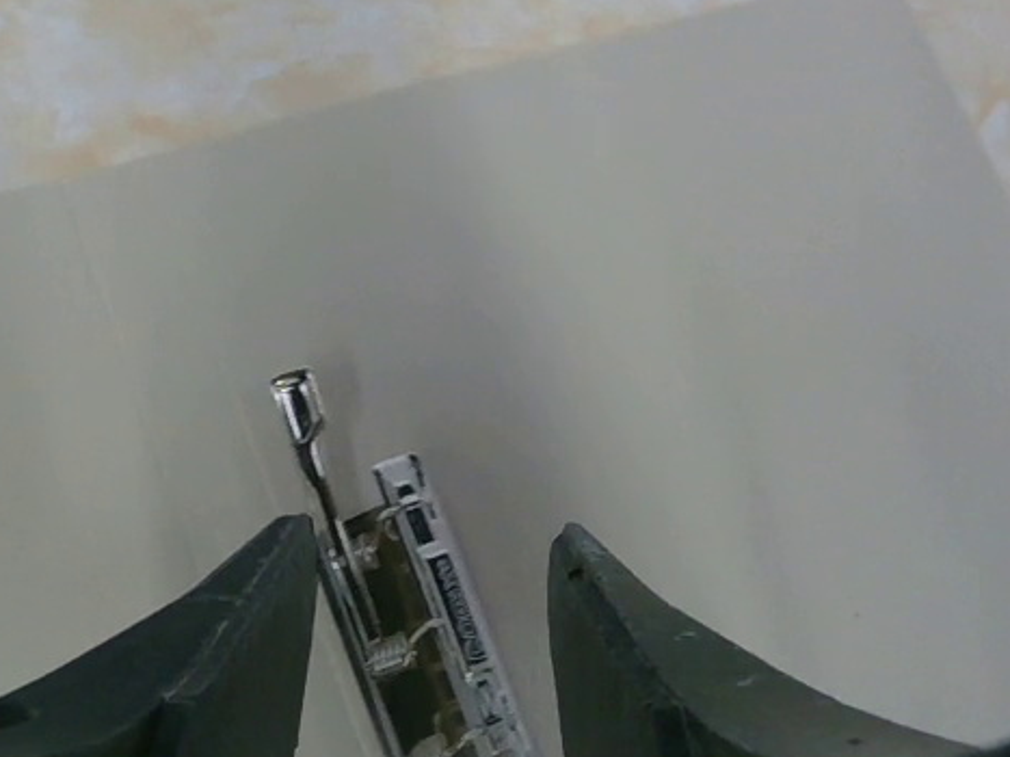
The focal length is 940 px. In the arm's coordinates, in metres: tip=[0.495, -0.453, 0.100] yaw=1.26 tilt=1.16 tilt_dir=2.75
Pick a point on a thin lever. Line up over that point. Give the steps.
Thin lever: at (295, 409)
Going straight down, the gripper lands at: (367, 593)
Gap right in the picture ≈ -0.018 m
Gap up in the picture ≈ 0.040 m
Picture right, in the arm's axes = (cos(yaw), sin(yaw)) = (cos(1.26), sin(1.26)) = (0.306, 0.952)
Picture up, in the arm's axes = (-sin(yaw), cos(yaw)) = (-0.952, 0.306)
Move = gap right × picture right + gap up × picture up = -0.018 × (0.306, 0.952) + 0.040 × (-0.952, 0.306) = (-0.044, -0.005) m
Goal = tip + move = (0.495, -0.453) + (-0.044, -0.005) = (0.451, -0.458) m
Length of the move = √((-0.044)² + (-0.005)²) = 0.044 m
Lined up to begin with (within 0.02 m)? 0.044 ≥ 0.02, so no
